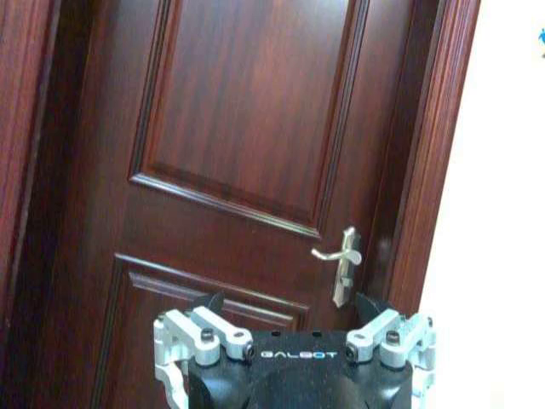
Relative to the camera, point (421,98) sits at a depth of 62 centimeters.
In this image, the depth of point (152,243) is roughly 65 centimeters.
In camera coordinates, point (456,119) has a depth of 59 centimeters.
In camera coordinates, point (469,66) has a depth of 62 centimeters.
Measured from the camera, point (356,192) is 71 centimeters away.
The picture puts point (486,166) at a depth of 64 centimeters.
